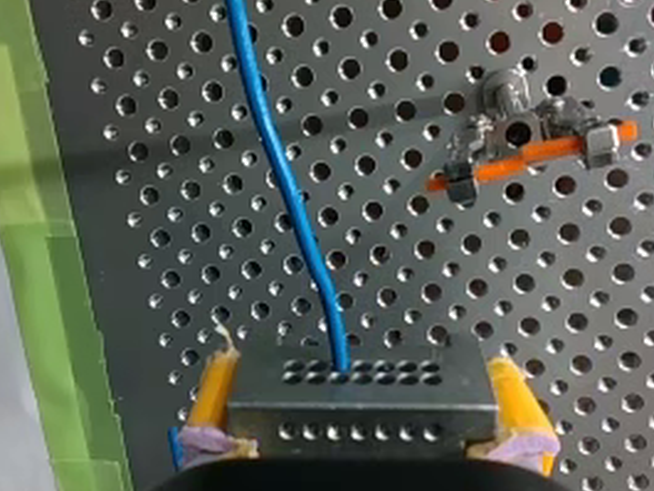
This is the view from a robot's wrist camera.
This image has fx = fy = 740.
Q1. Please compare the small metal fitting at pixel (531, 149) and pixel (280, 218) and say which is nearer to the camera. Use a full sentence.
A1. Between the small metal fitting at pixel (531, 149) and pixel (280, 218), the one that comes first in depth is the small metal fitting at pixel (531, 149).

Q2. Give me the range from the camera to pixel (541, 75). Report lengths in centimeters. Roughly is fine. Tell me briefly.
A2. Along the camera's viewing axis, pixel (541, 75) is 29 centimeters out.

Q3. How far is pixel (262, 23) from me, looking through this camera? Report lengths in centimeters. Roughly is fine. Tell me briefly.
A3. Looking through the camera, pixel (262, 23) is about 31 centimeters away.

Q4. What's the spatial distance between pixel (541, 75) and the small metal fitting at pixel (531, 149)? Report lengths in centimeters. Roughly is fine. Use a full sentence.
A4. The distance separating pixel (541, 75) and the small metal fitting at pixel (531, 149) is roughly 16 centimeters.

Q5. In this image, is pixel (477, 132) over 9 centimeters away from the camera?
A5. Yes.

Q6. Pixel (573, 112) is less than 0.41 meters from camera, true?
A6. Yes.

